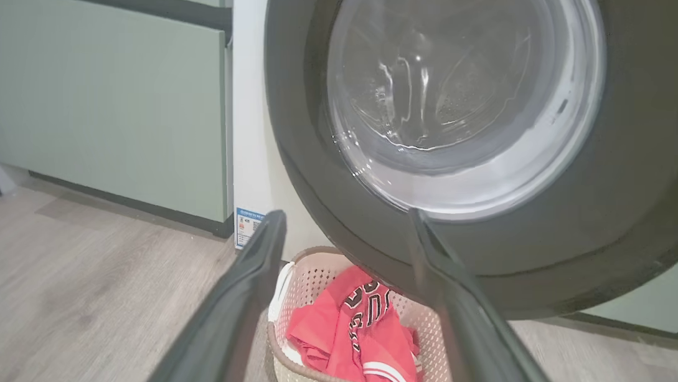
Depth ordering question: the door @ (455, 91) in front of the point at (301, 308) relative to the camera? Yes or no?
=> yes
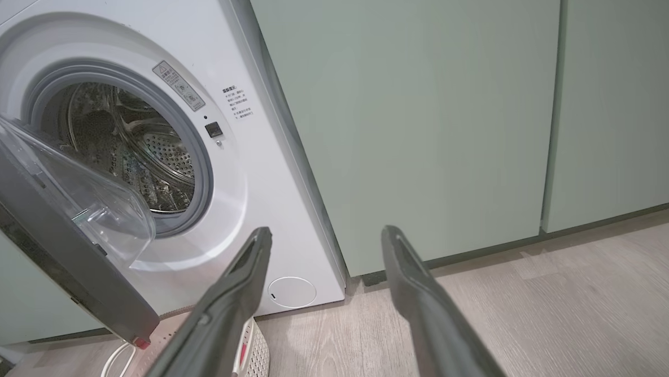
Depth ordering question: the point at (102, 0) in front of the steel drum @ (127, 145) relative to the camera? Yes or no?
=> yes
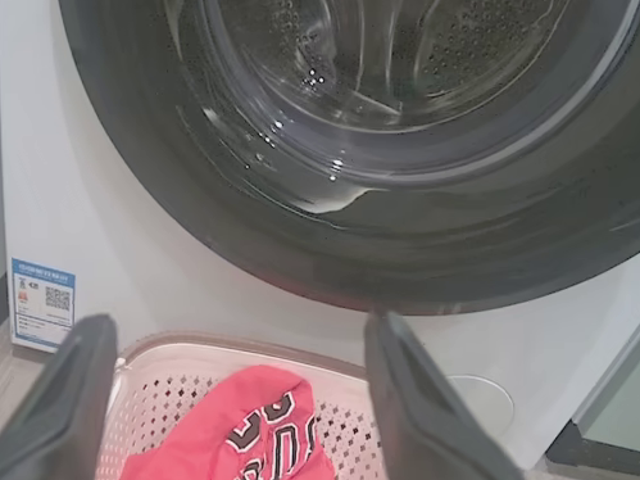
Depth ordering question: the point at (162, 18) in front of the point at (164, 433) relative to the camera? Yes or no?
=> yes
